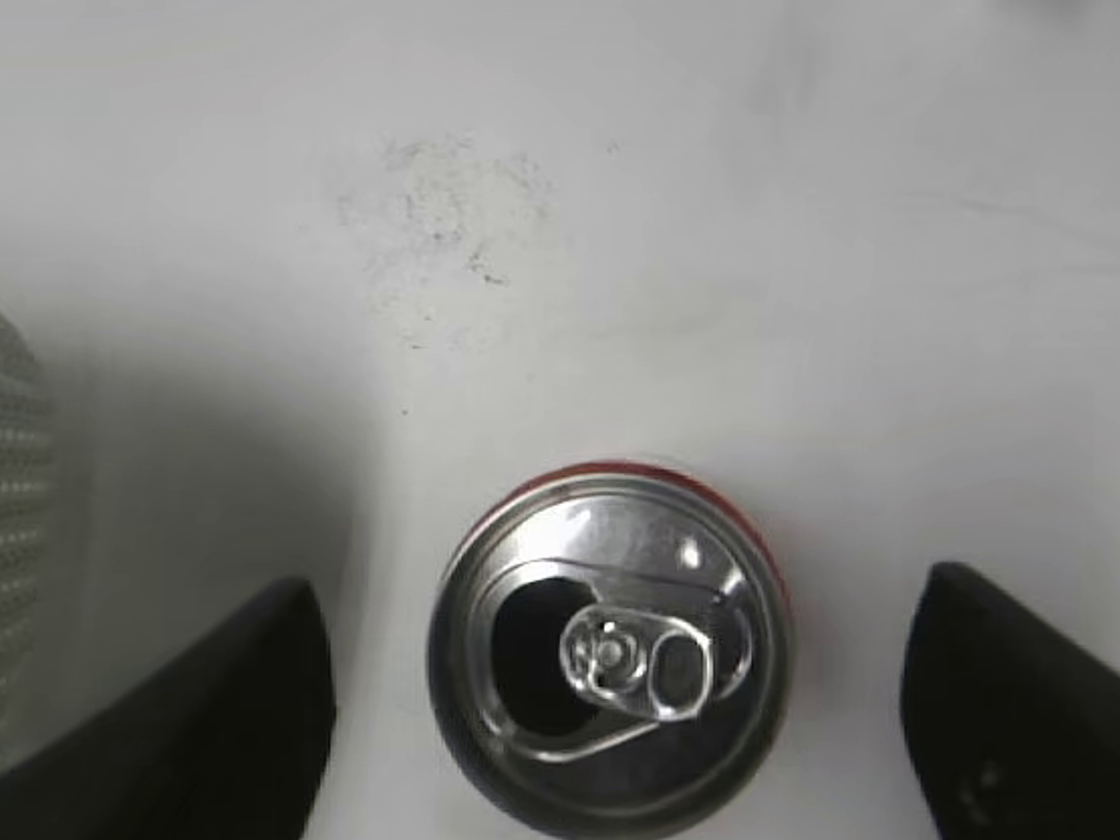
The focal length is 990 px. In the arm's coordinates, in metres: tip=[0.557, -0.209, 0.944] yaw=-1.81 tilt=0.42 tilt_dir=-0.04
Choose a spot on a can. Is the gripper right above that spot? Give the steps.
Can: pixel (611, 655)
Spot straight below the gripper: (631, 620)
Offset right in the image ≈ -0.003 m
Offset up in the image ≈ -0.005 m
Image right, in the arm's axes = (cos(yaw), sin(yaw)) = (cos(-1.81), sin(-1.81)) = (-0.237, -0.972)
Image up, in the arm's axes = (-sin(yaw), cos(yaw)) = (0.972, -0.237)
Move = offset right * image right + offset up * image up = -0.003 * (-0.237, -0.972) + (-0.005) * (0.972, -0.237) = (-0.004, 0.004) m
Goal = tip + move = (0.557, -0.209) + (-0.004, 0.004) = (0.553, -0.205) m
Length of the move = sqrt((-0.004)^2 + 0.004^2) = 0.006 m
Lined up (within 0.02 m)? 0.006 < 0.02, so yes
